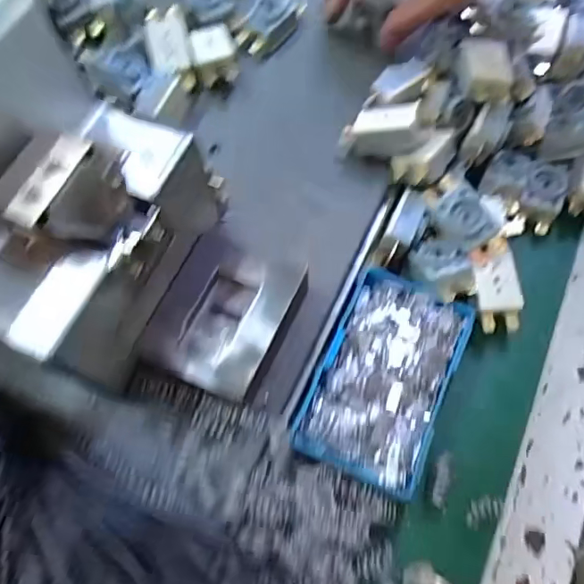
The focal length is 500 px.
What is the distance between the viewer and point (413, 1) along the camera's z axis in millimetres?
324

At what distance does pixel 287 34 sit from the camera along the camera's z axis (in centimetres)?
36.8

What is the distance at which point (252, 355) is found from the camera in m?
0.255

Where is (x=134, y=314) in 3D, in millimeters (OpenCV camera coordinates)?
(-79, 11, 249)

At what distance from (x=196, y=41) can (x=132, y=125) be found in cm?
13.2

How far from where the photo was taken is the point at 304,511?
0.835ft

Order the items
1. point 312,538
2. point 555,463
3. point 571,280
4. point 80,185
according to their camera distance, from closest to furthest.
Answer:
point 80,185
point 312,538
point 555,463
point 571,280

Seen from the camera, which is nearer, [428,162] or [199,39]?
[428,162]

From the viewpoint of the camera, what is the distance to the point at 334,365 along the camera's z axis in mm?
288

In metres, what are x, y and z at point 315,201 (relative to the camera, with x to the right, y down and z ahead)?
(0.015, -0.059, 0.325)

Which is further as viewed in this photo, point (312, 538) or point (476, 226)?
point (476, 226)

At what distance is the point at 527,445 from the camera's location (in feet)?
0.927

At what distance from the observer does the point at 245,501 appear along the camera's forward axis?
9.90 inches

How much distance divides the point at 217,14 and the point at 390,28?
0.126 metres

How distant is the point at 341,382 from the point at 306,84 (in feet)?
0.712

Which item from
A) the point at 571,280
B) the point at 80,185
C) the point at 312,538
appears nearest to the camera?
the point at 80,185

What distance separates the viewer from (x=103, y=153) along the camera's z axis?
0.732 ft

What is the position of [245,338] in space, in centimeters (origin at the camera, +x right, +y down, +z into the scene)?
(-2.4, 2.4, 25.8)

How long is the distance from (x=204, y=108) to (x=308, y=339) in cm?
18.3

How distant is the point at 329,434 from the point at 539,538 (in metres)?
0.122

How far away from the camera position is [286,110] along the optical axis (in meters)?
0.354

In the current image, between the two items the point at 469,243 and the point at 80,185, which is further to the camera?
the point at 469,243

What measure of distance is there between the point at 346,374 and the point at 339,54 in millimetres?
237
